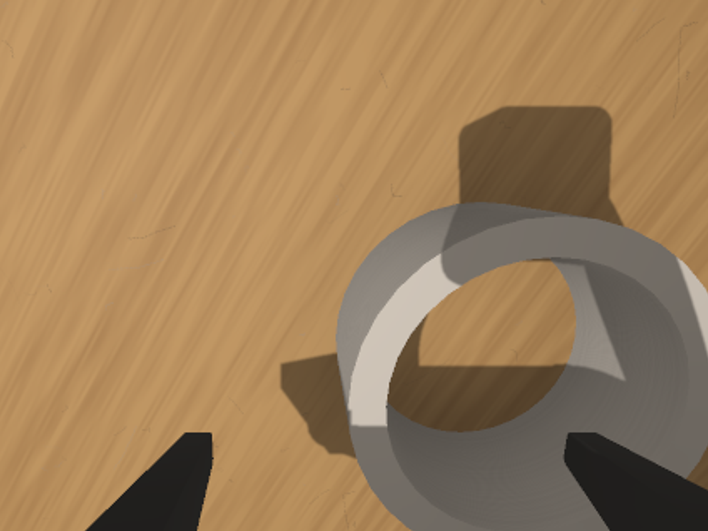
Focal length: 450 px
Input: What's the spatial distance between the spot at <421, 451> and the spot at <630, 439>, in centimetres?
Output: About 5.9 cm.
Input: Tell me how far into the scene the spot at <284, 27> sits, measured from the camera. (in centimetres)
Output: About 13.6 cm.
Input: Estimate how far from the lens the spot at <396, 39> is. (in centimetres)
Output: About 14.1 cm.
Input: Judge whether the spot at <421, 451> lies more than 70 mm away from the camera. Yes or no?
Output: Yes.
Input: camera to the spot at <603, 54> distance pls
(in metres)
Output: About 0.149 m.
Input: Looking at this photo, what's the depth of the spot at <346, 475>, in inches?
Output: About 6.7 in.
